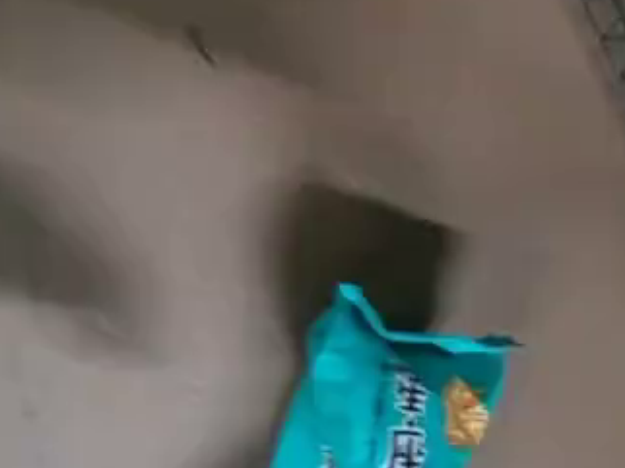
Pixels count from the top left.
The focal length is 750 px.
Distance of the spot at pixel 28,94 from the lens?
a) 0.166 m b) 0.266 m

a

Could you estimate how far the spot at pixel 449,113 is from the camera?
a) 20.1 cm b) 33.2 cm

a

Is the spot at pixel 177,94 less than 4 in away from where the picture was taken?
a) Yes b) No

b

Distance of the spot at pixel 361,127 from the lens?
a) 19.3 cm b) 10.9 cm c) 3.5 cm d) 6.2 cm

a

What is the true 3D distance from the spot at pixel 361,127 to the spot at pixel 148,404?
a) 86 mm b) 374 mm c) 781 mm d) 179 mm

a

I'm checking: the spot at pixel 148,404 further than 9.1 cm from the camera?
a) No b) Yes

b

